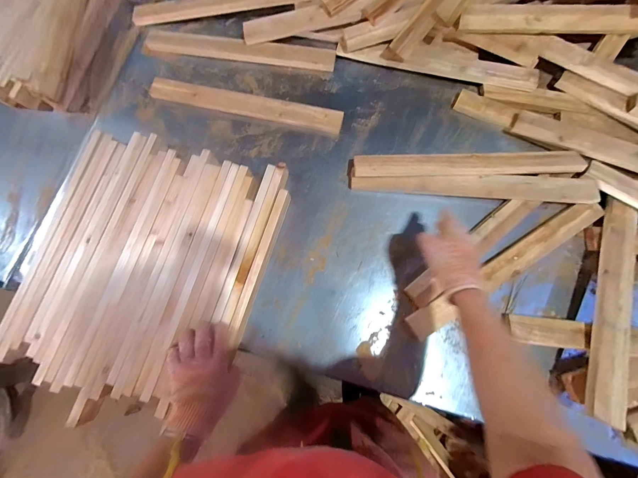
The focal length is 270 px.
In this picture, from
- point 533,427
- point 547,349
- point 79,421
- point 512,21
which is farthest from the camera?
point 512,21

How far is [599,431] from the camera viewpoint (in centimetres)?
54.1

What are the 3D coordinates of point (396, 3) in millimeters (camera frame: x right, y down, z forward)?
(189, -576, 668)

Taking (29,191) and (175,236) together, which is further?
(29,191)

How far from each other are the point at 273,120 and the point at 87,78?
532mm

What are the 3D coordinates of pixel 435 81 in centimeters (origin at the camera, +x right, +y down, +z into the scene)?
(30.1, -40.9, 70.9)

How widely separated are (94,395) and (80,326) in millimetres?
132

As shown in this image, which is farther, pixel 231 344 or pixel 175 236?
pixel 175 236

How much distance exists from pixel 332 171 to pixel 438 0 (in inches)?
18.51

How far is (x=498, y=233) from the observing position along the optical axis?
23.37 inches

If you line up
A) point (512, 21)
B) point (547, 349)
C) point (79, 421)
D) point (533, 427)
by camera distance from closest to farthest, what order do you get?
1. point (533, 427)
2. point (79, 421)
3. point (547, 349)
4. point (512, 21)

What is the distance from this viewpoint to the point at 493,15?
64.0 centimetres

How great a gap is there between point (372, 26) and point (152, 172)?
0.627 m

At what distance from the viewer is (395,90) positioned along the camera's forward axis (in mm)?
705

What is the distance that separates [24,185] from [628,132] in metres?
1.467

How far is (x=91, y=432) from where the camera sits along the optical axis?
4.035ft

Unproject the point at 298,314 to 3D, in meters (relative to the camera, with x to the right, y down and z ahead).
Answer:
(-0.043, 0.159, 0.574)

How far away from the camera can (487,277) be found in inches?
22.75

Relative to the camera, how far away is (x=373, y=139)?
26.47 inches

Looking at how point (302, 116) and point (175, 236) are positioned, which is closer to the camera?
point (175, 236)

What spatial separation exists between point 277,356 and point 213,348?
0.131 meters

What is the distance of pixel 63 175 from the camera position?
66.3 centimetres

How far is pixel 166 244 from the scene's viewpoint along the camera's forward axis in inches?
22.35
